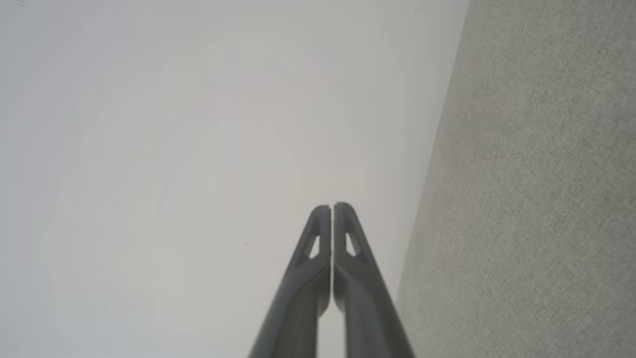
Prompt: How far is the point at <594, 21> from the point at <441, 357>?
1. 334 millimeters
2. 238 millimeters
Response: 1

Prompt: How far is the point at <619, 279> to the point at <490, 171>?
1. 124 millimeters
2. 297 millimeters
3. 81 millimeters
4. 192 millimeters
Response: 1

Prompt: Does the point at <490, 171> lie beyond 100 millimeters of the camera?
1. No
2. Yes
Response: 2

Prompt: depth from camera for the point at <632, 286>
1. 629 millimeters
2. 296 millimeters
3. 65 millimeters
4. 139 millimeters
Response: 4

Prompt: Give me the depth of the point at <441, 357>.
1. 233 millimeters
2. 546 millimeters
3. 357 millimeters
Response: 3

